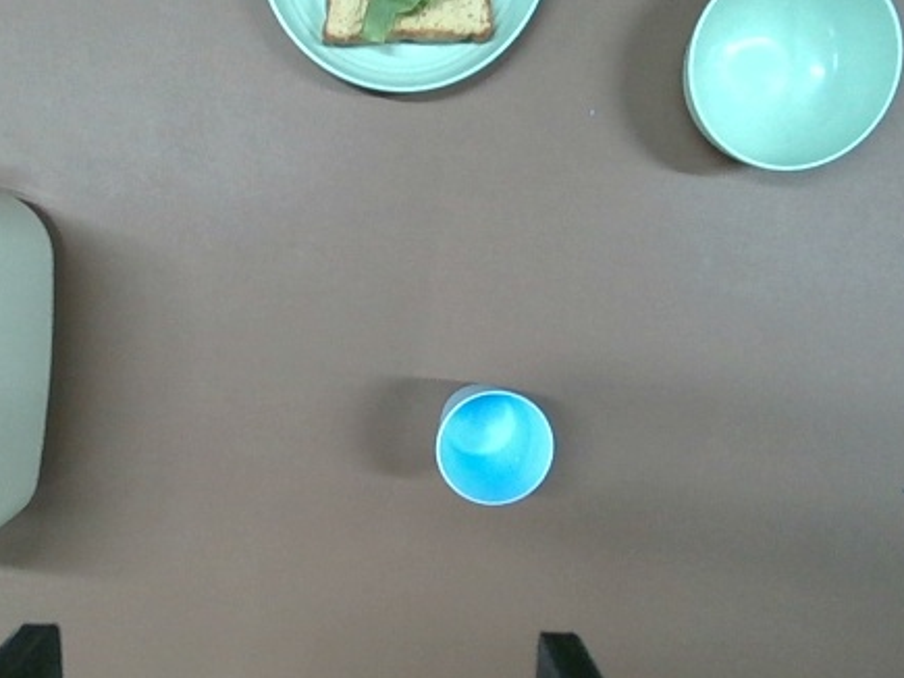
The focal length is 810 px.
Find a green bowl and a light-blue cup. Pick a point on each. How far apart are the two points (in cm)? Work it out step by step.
Green bowl: at (794, 55), depth ~ 55.0 cm
Light-blue cup: at (495, 439), depth ~ 60.7 cm
Difference across the image ~ 33.4 cm
Depth difference = 60.7 - 55.0 = 5.7 cm
Straight-line distance = sqrt(difference across the image**2 + depth difference**2) = sqrt(33.4**2 + 5.7**2) = 33.9 cm
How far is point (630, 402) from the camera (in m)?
0.608
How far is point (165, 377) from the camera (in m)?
0.616
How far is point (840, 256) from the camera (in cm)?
58.5
